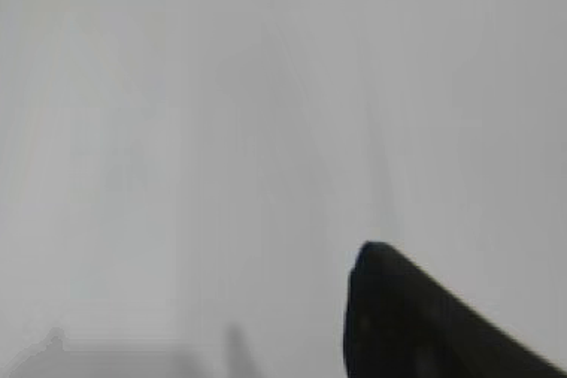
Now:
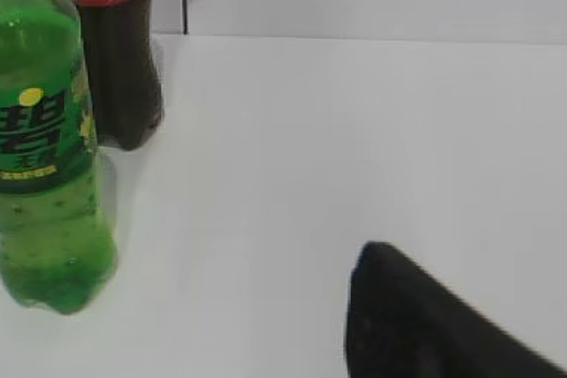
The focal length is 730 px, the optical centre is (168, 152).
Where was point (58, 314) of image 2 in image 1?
out of view
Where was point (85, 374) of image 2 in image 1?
[33, 4]
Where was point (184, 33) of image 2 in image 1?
out of view
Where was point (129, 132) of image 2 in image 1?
out of view
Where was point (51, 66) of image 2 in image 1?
out of view
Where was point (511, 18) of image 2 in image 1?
out of view
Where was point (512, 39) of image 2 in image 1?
out of view
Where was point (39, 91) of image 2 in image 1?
out of view
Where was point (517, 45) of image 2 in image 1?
out of view
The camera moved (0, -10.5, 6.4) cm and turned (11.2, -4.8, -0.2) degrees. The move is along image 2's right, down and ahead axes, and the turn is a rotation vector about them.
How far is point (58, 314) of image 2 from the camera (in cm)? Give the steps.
Same point in image 1: out of view, so can't triangulate
Depth: about 36.8 cm
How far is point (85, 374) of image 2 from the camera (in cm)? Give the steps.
Same point in image 1: (33, 4)
Lens distortion: small
Without the rotation = (33, 4) rotated by (-11.2, 4.8, 0.2) degrees = (98, 149)
Parallax in y = 149 - 374 = -225 px
Pixels from centre = 149 - 152 = -3 px
Depth = (focal length * move down - pixels from centre * move ahead) / parallax = (730 * (-10.5) - (-3) * 6.4) / (-225) = (-7665 - (-19.2)) / (-225) = -7645.8 / (-225) = 34.0 cm
